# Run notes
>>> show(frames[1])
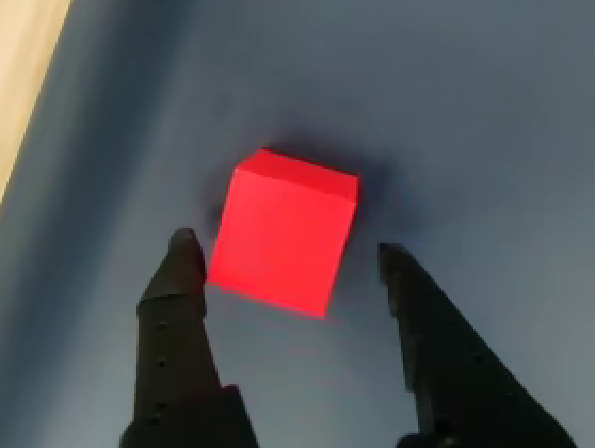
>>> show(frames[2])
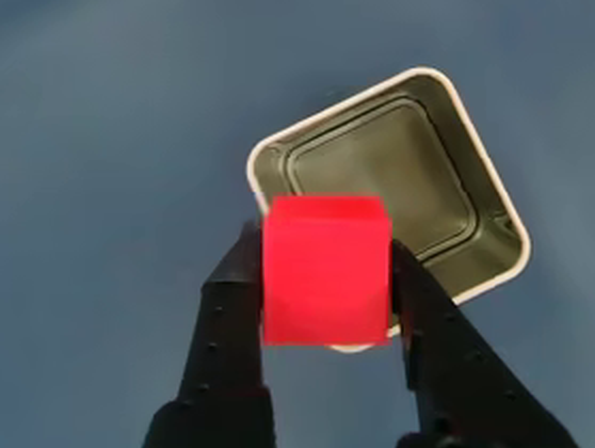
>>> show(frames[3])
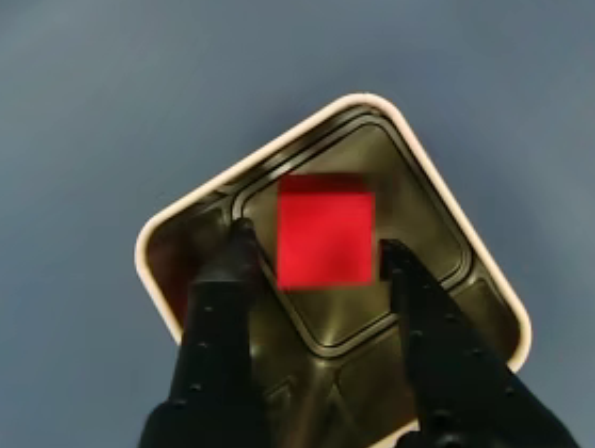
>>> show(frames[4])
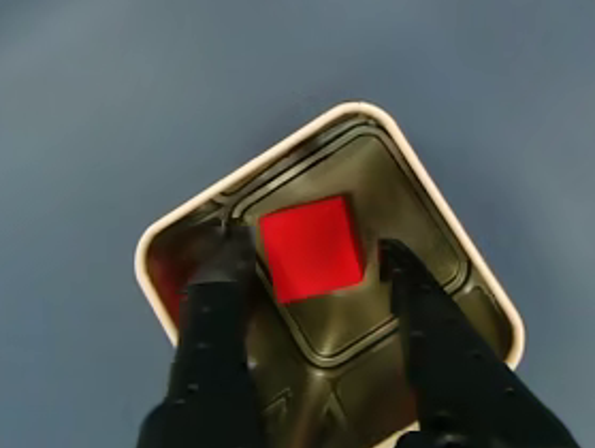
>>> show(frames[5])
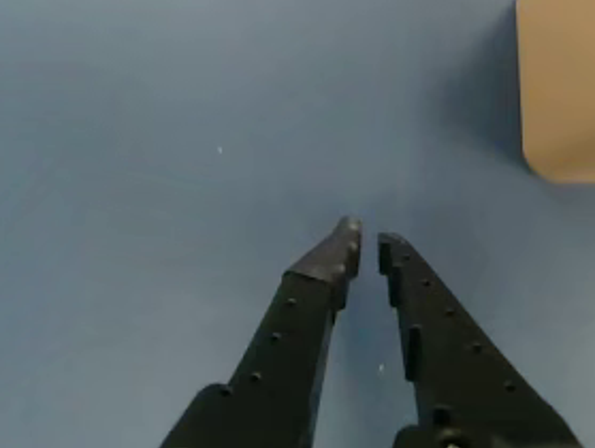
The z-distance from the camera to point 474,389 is 9.8 cm.
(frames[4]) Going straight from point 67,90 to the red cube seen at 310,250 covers 12.1 cm.
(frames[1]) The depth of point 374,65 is 14.1 cm.
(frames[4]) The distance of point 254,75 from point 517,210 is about 10.6 cm.
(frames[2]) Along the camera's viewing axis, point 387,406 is 25.3 cm out.
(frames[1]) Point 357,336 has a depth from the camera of 17.0 cm.
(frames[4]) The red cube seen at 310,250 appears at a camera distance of 15.7 cm.
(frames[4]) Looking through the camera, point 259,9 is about 18.8 cm away.
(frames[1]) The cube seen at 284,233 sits 13.7 cm from the camera.
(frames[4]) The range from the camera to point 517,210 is 17.8 cm.
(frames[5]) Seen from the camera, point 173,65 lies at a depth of 19.6 cm.
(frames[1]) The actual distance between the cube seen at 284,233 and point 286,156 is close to 2.6 cm.
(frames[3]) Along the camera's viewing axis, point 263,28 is 18.7 cm out.
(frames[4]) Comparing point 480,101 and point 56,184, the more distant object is point 56,184.
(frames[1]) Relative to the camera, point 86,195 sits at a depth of 17.1 cm.
